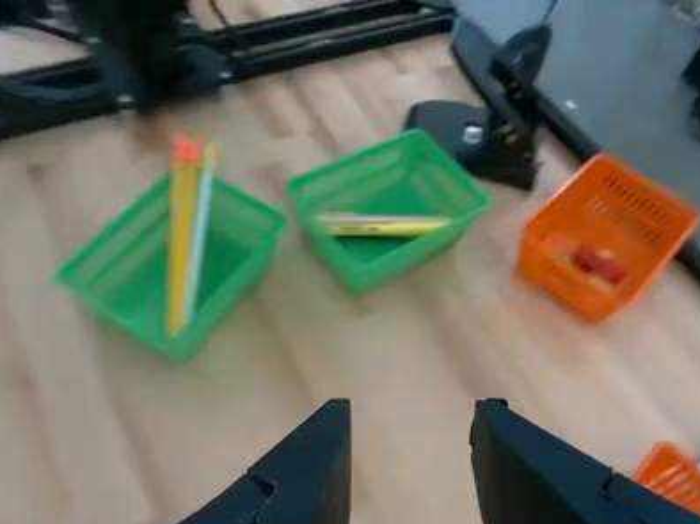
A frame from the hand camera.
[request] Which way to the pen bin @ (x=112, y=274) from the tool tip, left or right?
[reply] left
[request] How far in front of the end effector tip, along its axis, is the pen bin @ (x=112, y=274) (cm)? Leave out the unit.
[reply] 35.6
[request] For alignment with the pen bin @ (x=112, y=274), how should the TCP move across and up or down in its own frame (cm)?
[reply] left by 21.5; down by 7.1
